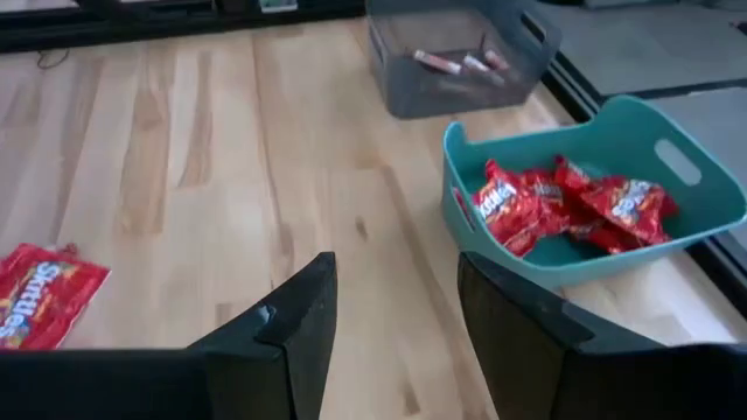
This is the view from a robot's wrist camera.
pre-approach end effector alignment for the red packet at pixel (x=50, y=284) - left: 26 cm, down: 10 cm
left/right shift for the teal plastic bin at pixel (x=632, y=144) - right: 23 cm
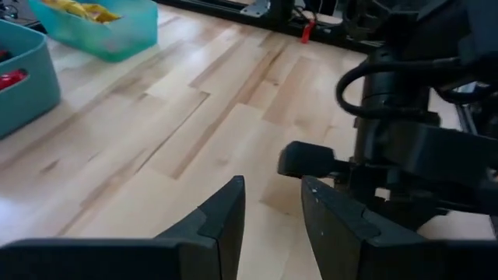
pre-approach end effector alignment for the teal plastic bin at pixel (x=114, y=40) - left: 23 cm, up: 7 cm
